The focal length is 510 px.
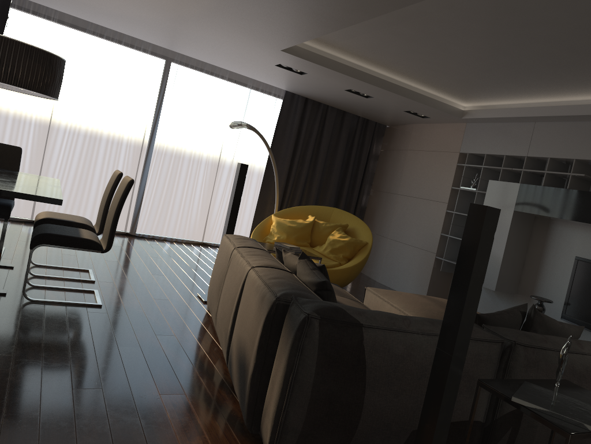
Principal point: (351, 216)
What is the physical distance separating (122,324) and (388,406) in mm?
2142

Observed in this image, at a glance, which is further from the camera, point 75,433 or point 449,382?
point 75,433

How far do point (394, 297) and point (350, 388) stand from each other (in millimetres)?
2414

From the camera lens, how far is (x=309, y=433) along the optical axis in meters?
2.12

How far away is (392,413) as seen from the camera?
2.22m

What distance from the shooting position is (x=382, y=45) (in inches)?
193

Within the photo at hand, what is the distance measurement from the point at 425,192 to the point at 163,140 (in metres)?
3.74

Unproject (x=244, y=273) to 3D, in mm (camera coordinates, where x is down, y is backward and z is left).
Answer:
(338, -3060, 641)

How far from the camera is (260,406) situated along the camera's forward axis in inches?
93.4

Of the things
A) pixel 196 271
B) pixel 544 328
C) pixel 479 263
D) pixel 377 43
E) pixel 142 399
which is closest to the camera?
pixel 479 263

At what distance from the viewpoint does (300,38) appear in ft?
15.2

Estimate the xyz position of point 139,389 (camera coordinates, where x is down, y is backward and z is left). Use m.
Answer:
(0.88, -2.58, 1.08)

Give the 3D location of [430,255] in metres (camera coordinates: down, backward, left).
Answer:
(0.52, -6.95, -1.09)

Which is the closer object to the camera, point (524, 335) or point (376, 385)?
point (376, 385)

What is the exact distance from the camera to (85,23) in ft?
20.5

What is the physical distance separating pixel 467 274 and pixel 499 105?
478cm

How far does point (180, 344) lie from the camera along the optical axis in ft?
10.9

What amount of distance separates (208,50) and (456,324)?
16.7ft

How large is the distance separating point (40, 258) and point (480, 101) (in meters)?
5.07

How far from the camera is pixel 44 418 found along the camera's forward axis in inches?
84.0

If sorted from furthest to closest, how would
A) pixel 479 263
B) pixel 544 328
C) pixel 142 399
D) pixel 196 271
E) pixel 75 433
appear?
pixel 196 271 > pixel 544 328 > pixel 142 399 > pixel 75 433 > pixel 479 263

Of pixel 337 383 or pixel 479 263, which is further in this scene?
pixel 337 383

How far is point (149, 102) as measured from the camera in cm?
681
